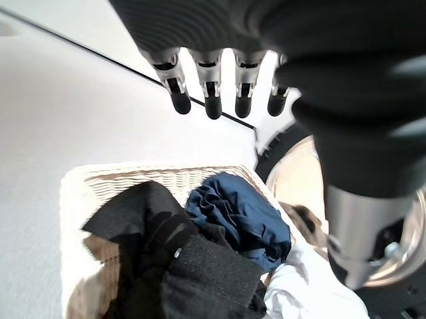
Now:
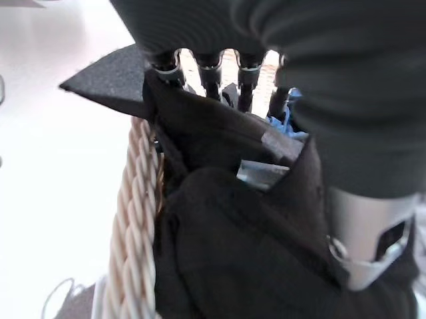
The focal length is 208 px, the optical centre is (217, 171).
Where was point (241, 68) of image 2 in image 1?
on the gripper
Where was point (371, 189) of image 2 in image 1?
on the gripper
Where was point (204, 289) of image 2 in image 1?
out of view
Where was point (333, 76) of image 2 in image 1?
on the gripper
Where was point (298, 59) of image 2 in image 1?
on the gripper
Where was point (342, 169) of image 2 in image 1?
on the gripper
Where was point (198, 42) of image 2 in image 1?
on the gripper
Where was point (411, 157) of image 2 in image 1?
on the gripper
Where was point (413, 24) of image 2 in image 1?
on the gripper
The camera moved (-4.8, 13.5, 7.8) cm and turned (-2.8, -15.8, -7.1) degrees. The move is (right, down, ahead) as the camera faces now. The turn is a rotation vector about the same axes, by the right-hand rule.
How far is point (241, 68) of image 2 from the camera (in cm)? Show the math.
In image 1: it moves with the camera, so can't triangulate
Estimated depth ≈ 13.6 cm
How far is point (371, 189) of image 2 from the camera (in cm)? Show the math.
In image 1: it moves with the camera, so can't triangulate
Estimated depth ≈ 6.2 cm
